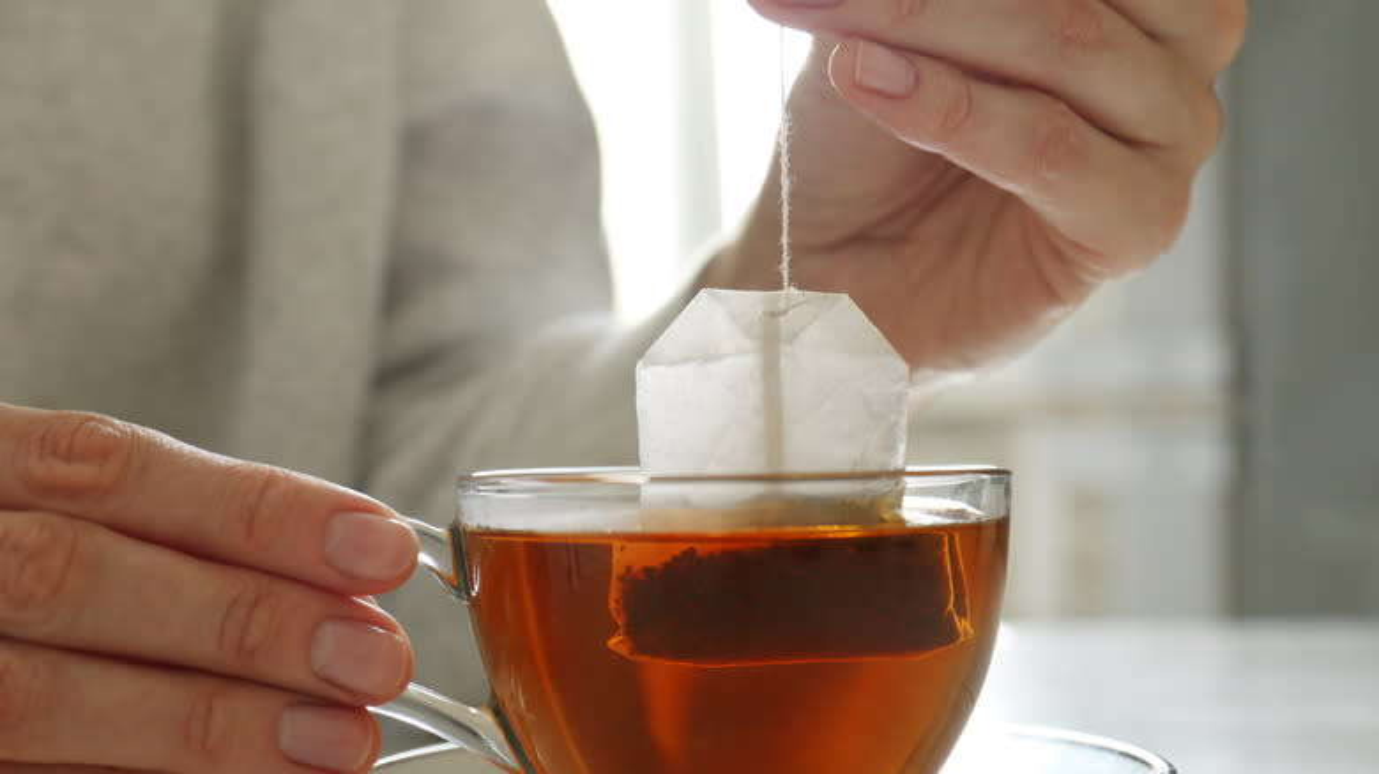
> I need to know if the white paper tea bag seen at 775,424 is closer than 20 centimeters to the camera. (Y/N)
N
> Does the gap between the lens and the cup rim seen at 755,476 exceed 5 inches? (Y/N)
Y
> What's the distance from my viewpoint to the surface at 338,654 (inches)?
About 13.0 inches from the camera.
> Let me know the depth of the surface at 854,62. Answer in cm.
Roughly 35.4 centimeters from the viewpoint.
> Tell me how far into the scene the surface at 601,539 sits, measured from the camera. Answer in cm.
That's 31.6 centimeters.
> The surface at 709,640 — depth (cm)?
The surface at 709,640 sits about 31.1 centimeters away.
